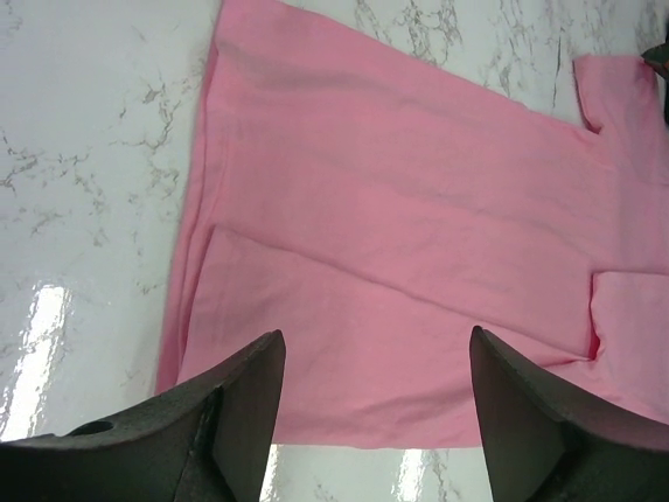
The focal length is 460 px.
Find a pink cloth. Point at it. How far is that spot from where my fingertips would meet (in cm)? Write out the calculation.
Where the fingertips would meet: at (374, 339), depth ≈ 14.9 cm
Pink cloth: at (382, 207), depth ≈ 37.9 cm
Forward = object depth - fingertip depth = 37.9 - 14.9 = 23.0 cm
Right of the fingertips ≈ 0.4 cm
Down from the fingertips ≈ -8.1 cm
Total distance = √(forward² + right² + down²) = √(23.0² + 0.4² + (-8.1)²) = 24.4 cm
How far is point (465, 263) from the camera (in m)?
0.42
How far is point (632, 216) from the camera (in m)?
0.55
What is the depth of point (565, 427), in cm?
7.3
